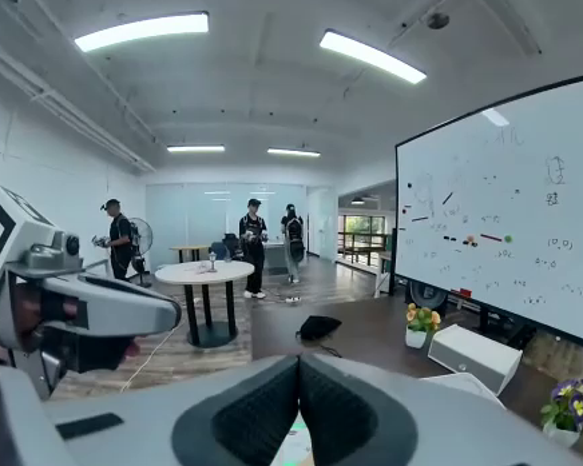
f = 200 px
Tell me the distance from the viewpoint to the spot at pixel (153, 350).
roughly 154.1 cm

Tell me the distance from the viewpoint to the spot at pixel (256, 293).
roughly 332.7 cm

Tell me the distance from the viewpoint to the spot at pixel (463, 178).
roughly 77.1 cm

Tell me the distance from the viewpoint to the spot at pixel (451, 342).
roughly 42.9 cm

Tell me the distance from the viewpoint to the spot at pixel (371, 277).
roughly 429.9 cm

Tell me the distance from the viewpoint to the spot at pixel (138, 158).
roughly 371.4 cm

